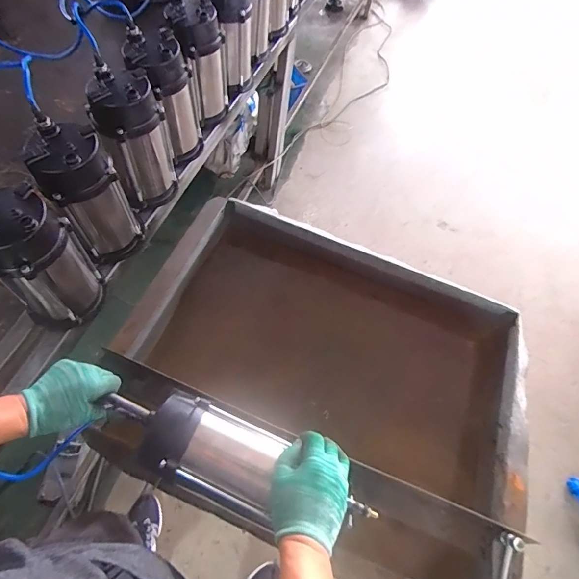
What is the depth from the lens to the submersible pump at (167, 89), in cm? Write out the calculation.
Edges: (131, 24), (199, 153)
Physical span across the view ≈ 32.3 cm
Span in pixels = √((199 - 131)² + (153 - 24)²) = 146 px
Focal length ≈ 390 px
Distance from the camera = focal length × physical span / span in pixels = 390 × 32.3 / 146 = 86.3 cm
